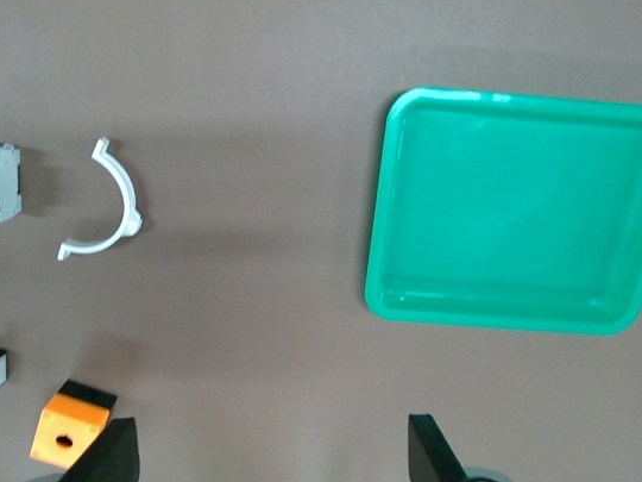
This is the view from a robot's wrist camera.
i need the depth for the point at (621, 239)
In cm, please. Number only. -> 55.8
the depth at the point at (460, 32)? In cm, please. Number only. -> 48.2
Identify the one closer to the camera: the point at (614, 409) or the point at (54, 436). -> point at (54, 436)
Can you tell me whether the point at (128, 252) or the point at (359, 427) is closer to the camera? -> point at (128, 252)
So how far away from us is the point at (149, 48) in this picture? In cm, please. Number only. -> 47.5
